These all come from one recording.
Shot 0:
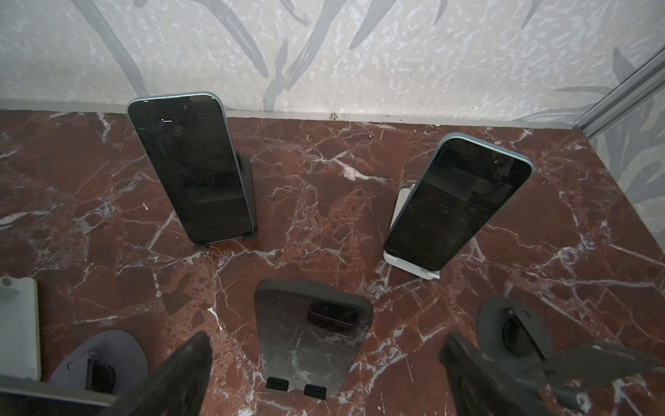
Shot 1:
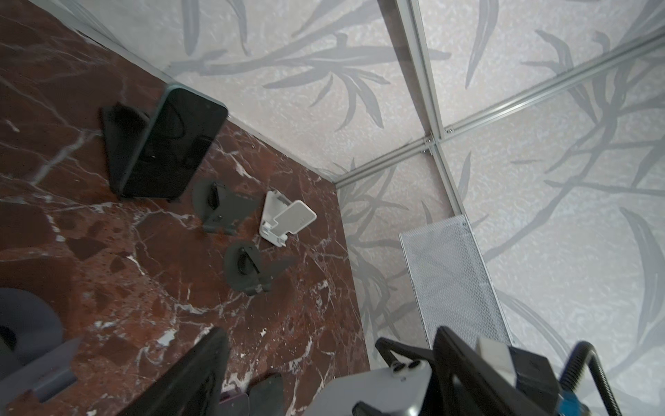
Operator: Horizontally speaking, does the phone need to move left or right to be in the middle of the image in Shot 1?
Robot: Right.
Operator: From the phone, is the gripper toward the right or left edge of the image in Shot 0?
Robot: Left.
